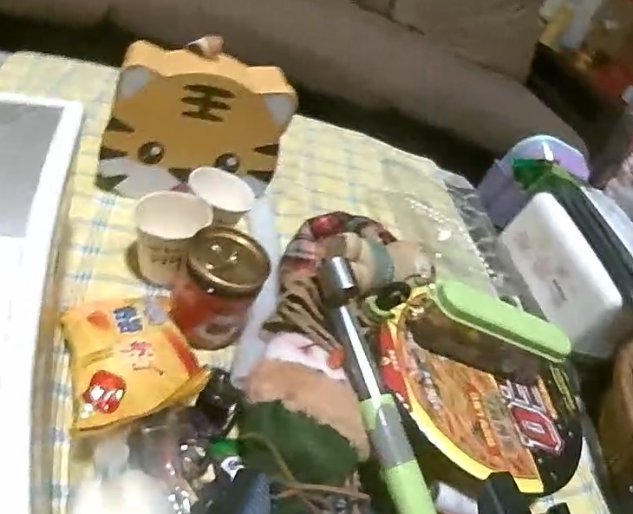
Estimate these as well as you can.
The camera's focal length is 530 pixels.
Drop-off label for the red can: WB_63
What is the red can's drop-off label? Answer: WB_63
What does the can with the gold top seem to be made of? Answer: It seems to be made of metal.
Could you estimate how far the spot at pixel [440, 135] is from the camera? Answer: 119.9 centimeters
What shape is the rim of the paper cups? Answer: The rim of the paper cups is round.
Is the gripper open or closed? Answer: It can't be told, because the gripper isn't clearly visible in the photo.
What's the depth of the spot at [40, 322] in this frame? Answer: 16.4 centimeters
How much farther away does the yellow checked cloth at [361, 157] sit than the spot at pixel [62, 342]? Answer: 33.1 centimeters
